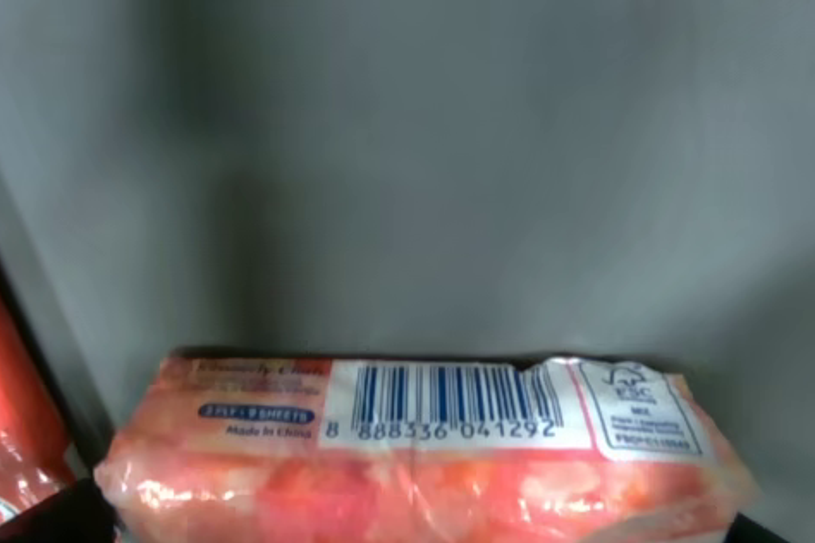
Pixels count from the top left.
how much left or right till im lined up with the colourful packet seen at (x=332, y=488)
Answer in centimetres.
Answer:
0.4 centimetres left
